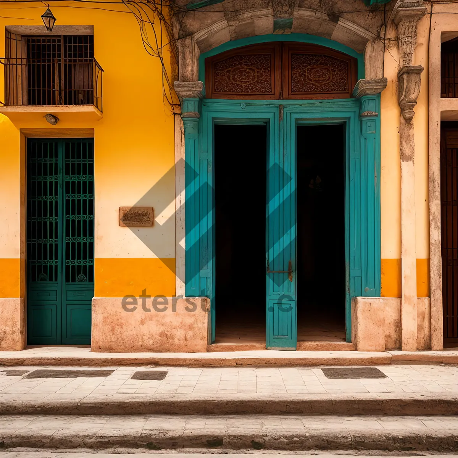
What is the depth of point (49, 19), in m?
6.20
